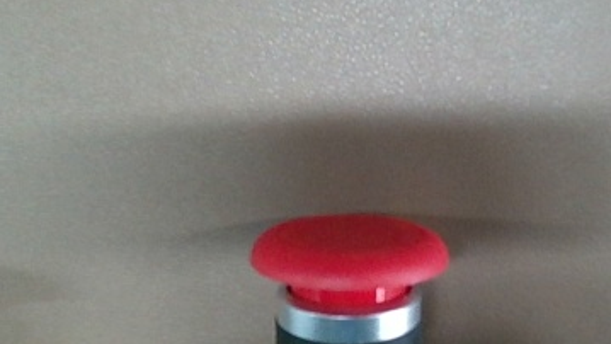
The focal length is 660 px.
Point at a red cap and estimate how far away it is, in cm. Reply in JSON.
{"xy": [344, 263], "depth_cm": 12.5}
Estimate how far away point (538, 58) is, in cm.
14.2
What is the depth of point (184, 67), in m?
0.146
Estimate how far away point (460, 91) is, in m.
0.144
